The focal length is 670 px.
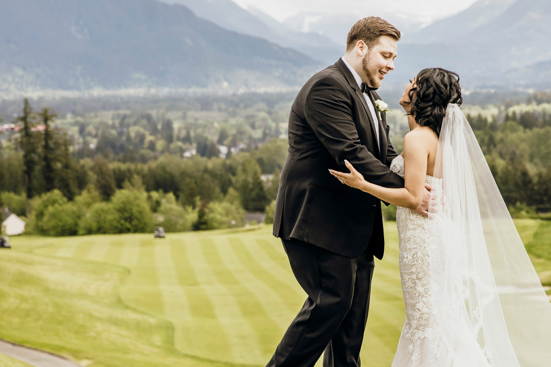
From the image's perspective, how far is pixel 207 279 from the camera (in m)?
38.7

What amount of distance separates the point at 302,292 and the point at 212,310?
4788 millimetres

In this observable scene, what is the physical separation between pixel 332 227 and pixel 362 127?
34.1 inches

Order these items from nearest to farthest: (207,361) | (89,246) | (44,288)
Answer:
1. (207,361)
2. (44,288)
3. (89,246)

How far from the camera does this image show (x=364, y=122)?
5.45 metres

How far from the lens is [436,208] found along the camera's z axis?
546 centimetres

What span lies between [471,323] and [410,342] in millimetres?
525

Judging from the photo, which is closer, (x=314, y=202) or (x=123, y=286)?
(x=314, y=202)

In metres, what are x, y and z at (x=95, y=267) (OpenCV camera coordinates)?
(-11.09, 5.21, 42.10)

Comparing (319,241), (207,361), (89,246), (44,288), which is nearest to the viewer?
(319,241)

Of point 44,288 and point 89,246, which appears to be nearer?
point 44,288

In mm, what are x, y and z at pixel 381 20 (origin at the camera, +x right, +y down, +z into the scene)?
(888, -1359, 5553)

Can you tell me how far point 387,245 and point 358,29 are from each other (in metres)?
47.4

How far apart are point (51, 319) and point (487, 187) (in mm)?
25837

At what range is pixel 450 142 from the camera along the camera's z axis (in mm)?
5528

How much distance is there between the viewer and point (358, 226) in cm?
539

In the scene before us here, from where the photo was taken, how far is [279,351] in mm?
5372

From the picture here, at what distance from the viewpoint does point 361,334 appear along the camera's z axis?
19.4 feet

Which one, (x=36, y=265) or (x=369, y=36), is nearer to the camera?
(x=369, y=36)

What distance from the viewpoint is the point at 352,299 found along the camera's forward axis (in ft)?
17.9

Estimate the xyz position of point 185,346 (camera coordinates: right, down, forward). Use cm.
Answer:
(-336, 612, 2526)

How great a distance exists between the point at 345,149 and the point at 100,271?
38090mm

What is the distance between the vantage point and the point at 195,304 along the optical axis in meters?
32.3
